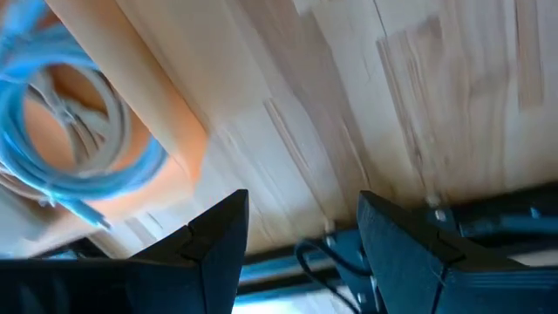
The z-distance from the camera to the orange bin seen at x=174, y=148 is 209 millimetres.
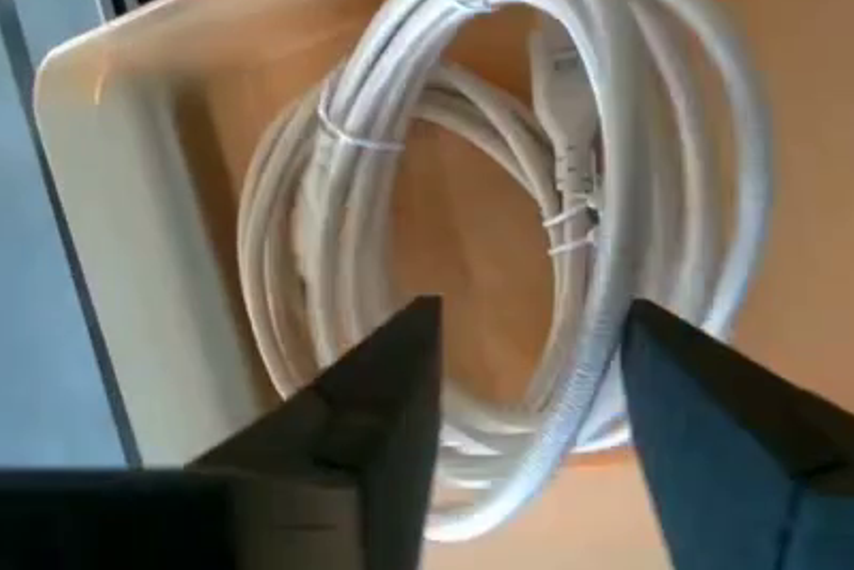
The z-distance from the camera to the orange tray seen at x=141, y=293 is 244 millimetres.
